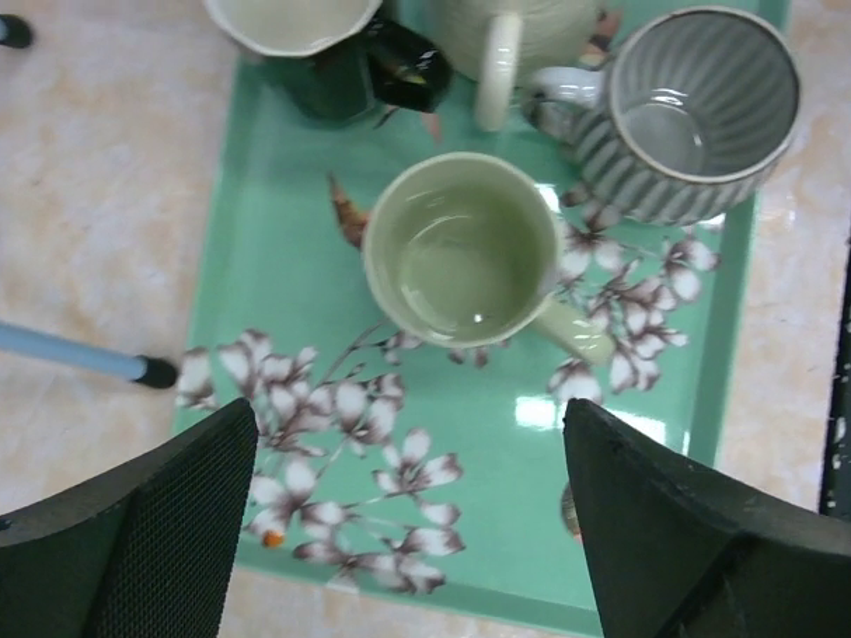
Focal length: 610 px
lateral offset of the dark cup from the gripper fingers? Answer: 0.5 inches left, more or less.
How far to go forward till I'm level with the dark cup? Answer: 7.5 inches ahead.
